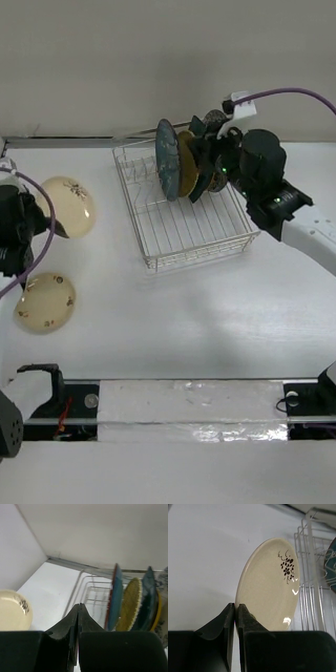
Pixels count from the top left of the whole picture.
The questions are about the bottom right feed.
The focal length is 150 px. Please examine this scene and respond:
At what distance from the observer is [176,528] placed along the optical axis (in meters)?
0.37

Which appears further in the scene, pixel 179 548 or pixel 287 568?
pixel 179 548

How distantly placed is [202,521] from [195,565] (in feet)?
0.44

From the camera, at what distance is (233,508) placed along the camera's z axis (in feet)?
1.43

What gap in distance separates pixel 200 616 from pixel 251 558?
24.7cm

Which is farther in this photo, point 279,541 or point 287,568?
point 287,568

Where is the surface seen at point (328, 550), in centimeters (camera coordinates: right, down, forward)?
(22.7, -11.0, 44.8)

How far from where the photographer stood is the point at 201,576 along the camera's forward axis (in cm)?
35.6

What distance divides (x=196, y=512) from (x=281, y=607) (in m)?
0.36

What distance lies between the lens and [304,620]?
1.351 feet

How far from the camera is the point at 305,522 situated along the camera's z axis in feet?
1.68

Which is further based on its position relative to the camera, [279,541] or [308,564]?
[308,564]

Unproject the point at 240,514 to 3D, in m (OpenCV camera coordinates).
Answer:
(-0.034, -0.219, 0.438)

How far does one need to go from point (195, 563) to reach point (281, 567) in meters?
0.24

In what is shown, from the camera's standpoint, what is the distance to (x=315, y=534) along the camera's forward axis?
0.51m

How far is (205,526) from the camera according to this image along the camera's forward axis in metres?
0.39

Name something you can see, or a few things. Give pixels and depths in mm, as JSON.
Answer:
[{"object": "plate", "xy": [268, 588], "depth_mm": 190}]

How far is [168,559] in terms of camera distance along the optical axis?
13.49 inches
